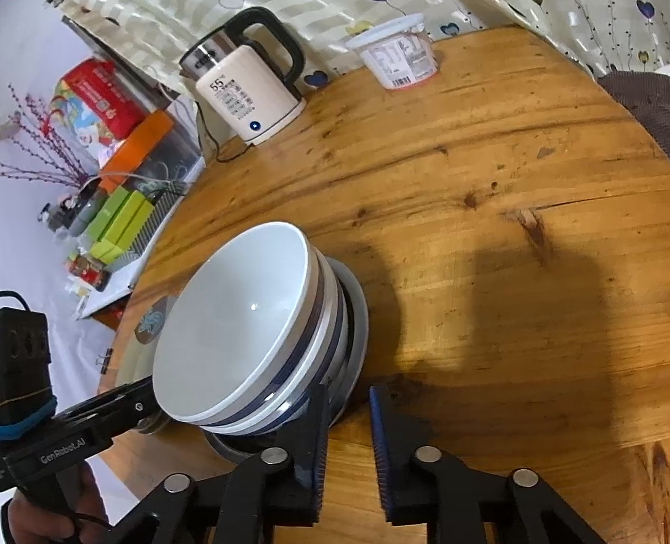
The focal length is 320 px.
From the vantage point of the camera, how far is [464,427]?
126 mm

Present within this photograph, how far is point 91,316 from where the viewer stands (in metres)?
1.033

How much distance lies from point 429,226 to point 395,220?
0.030 m

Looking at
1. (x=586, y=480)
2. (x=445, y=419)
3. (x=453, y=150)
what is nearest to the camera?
(x=586, y=480)

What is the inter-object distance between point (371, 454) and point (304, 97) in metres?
0.678

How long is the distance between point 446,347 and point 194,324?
15.0cm

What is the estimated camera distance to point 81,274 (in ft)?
2.369

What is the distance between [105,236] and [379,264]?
71.6cm

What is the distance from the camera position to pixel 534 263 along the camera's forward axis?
0.499 ft

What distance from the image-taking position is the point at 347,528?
12.1cm

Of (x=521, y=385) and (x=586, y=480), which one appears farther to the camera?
(x=521, y=385)

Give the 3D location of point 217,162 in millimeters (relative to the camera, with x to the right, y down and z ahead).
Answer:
(-272, -262, 675)

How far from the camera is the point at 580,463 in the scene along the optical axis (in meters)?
0.085

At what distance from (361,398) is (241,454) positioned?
74 mm

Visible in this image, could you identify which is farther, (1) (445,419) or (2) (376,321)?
(2) (376,321)

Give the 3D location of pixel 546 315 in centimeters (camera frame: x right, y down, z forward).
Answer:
(10.7, 1.9, 13.3)

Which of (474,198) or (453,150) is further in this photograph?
(453,150)

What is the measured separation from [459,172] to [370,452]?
0.676 feet

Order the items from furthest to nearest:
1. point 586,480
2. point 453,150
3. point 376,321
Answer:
1. point 453,150
2. point 376,321
3. point 586,480

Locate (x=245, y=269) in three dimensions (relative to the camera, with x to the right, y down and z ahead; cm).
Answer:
(-5.5, -0.2, 19.0)

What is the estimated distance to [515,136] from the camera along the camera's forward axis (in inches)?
8.52

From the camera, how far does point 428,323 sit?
6.69 inches

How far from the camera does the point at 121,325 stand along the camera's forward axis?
0.493 metres
